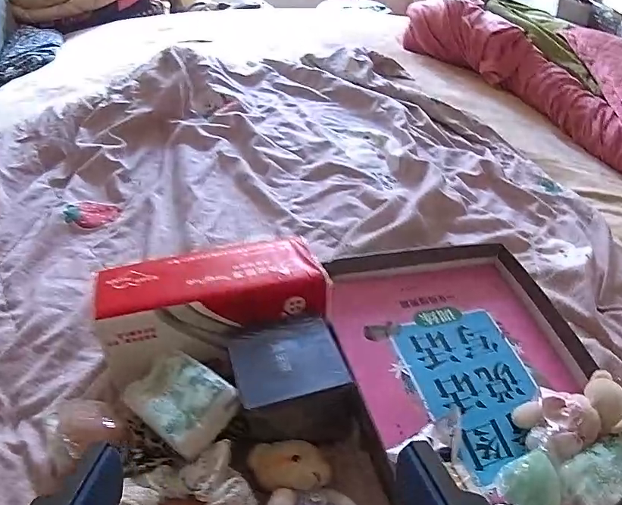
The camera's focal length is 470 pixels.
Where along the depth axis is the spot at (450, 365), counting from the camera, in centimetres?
approximately 38 centimetres
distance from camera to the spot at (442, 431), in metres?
approximately 0.32 metres
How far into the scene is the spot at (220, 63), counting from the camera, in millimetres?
approximately 865 millimetres
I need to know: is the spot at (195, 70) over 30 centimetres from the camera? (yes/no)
yes
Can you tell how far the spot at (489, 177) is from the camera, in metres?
approximately 0.66 metres
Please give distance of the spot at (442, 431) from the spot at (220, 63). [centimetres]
approximately 80 centimetres
